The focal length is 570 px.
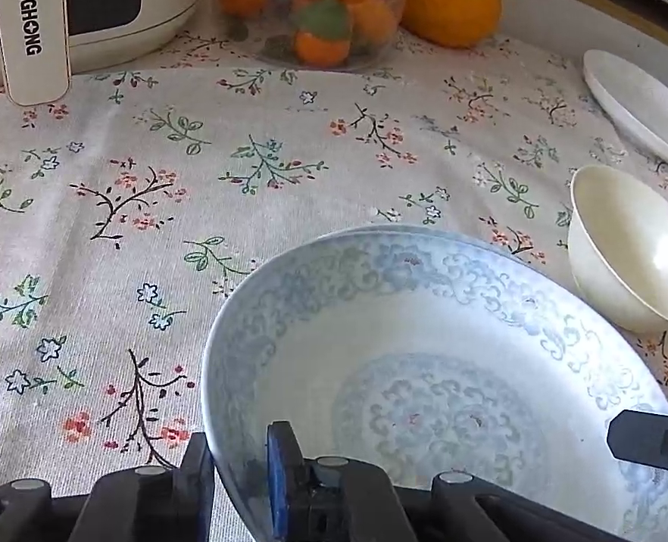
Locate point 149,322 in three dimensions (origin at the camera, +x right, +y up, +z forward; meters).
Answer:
(-0.073, -0.020, 0.214)

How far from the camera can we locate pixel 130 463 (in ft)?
0.582

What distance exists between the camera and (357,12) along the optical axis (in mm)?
352

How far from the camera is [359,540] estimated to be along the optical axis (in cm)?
7.5

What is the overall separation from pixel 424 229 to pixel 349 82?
164mm

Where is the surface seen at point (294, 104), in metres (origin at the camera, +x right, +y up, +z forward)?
(-0.022, 0.101, 0.330)

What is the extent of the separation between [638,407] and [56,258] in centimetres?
24.7

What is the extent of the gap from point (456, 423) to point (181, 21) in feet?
0.967

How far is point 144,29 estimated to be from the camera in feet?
1.007

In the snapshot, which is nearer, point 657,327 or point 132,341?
point 132,341

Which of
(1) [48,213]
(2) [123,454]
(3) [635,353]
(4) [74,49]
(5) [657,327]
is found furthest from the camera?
(4) [74,49]

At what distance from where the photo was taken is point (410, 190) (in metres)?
0.306

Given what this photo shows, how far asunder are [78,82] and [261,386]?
0.224 metres

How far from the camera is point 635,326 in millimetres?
267

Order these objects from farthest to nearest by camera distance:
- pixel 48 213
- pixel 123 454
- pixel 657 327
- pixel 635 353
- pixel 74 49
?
pixel 74 49
pixel 657 327
pixel 48 213
pixel 635 353
pixel 123 454

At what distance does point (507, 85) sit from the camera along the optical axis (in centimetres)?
44.2

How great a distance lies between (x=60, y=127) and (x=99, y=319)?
0.129 m

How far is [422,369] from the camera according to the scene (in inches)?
8.21

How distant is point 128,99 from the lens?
0.295m

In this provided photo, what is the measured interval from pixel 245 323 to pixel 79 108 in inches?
7.33

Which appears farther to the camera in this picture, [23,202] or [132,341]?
[23,202]

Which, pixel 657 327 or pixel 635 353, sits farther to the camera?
pixel 657 327

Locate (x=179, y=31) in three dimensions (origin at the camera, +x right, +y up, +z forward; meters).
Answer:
(-0.103, 0.171, 0.362)
